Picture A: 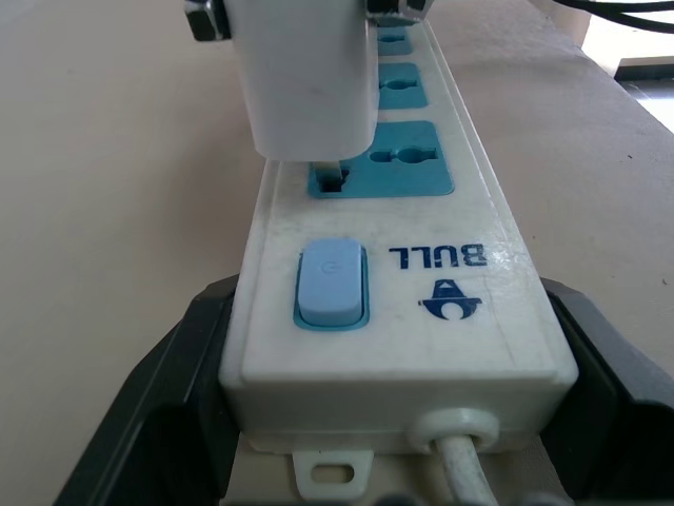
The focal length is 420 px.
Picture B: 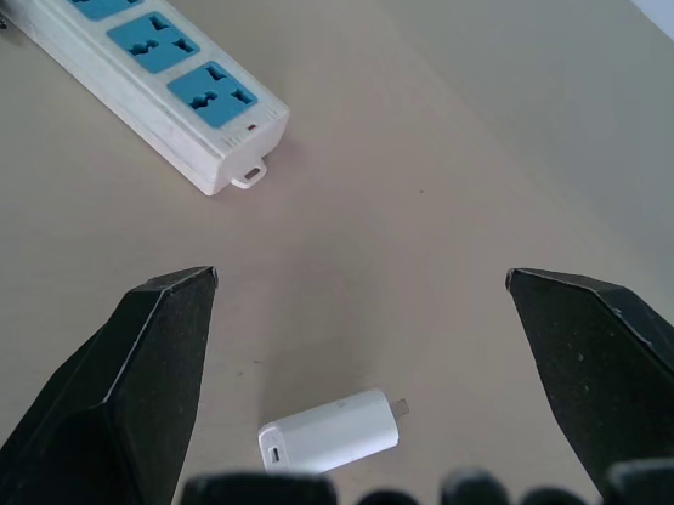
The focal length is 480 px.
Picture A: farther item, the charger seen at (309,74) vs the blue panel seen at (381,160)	blue panel
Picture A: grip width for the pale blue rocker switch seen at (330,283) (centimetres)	1.1
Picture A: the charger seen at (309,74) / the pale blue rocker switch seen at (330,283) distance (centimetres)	3.5
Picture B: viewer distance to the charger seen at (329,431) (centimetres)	18.0
